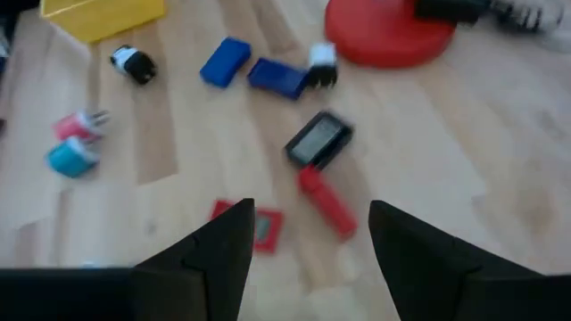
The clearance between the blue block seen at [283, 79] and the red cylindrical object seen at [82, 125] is 17 cm.
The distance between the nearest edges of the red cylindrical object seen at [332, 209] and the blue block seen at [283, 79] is 10 cm.
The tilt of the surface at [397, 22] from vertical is 88°.
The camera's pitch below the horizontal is 61°.
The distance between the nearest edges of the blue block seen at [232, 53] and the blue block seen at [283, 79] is 2 cm.
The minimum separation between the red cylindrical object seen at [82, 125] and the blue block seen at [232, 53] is 12 cm.
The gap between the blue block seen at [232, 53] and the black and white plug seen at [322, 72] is 8 cm.
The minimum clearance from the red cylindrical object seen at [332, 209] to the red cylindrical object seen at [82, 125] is 23 cm.
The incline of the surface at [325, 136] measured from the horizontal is 3°.
